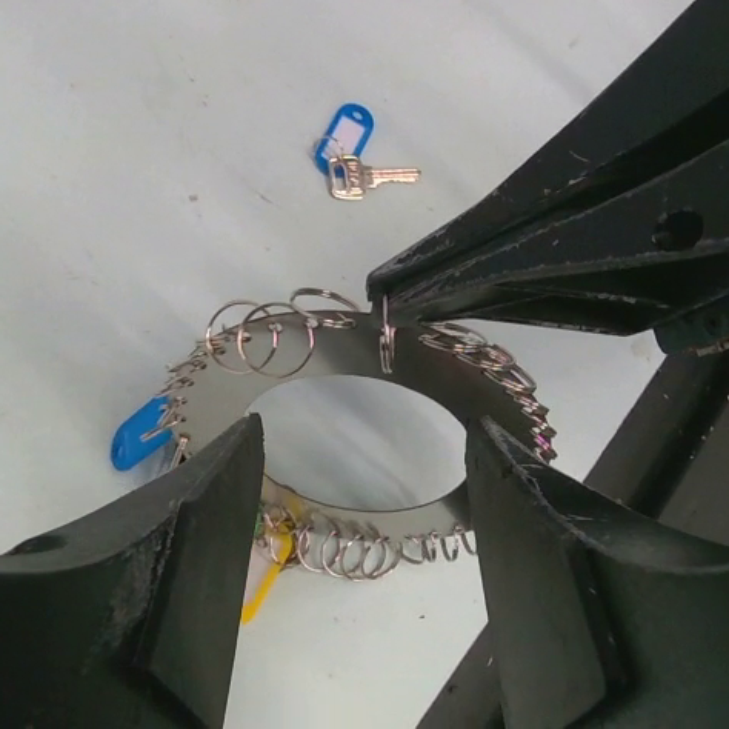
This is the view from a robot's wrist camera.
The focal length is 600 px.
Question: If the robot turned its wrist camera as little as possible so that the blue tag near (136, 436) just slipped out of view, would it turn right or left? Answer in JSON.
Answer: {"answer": "right"}

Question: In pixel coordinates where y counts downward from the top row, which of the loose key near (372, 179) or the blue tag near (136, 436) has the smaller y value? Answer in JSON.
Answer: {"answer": "the loose key"}

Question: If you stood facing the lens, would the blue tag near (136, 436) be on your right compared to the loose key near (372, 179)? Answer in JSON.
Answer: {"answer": "yes"}

